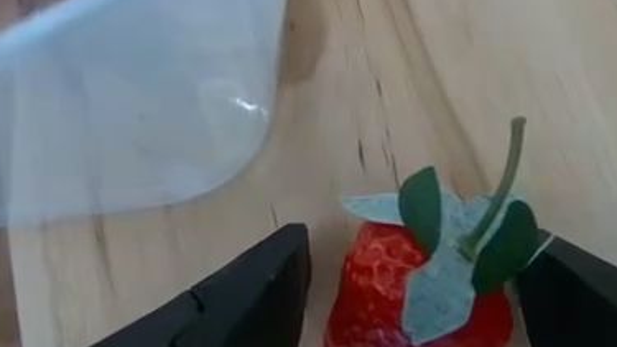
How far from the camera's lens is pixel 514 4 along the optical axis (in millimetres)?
114

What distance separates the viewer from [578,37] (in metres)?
0.112

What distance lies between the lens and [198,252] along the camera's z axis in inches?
4.04

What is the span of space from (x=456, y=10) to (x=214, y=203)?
0.066 meters

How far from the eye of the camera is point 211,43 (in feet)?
0.369

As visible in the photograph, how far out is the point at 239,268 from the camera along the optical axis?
0.277 feet

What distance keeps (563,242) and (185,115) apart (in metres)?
0.077

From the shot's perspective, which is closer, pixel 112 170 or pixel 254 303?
pixel 254 303

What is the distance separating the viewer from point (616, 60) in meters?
0.111

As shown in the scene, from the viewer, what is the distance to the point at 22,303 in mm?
101

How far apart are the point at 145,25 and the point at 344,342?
0.241 ft

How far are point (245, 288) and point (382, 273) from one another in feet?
0.068

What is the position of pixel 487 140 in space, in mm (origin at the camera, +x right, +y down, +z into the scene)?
(37, -7, 107)

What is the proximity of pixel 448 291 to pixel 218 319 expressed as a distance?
0.034 m

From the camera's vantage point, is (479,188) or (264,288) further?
(479,188)

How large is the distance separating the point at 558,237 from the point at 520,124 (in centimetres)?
2.5

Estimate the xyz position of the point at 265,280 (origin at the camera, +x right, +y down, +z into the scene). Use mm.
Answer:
(-6, 16, 80)

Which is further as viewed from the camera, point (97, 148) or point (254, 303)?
point (97, 148)

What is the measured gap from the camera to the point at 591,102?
0.356ft

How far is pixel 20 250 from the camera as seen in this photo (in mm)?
103

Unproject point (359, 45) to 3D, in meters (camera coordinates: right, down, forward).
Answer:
(0.011, -0.027, 0.112)
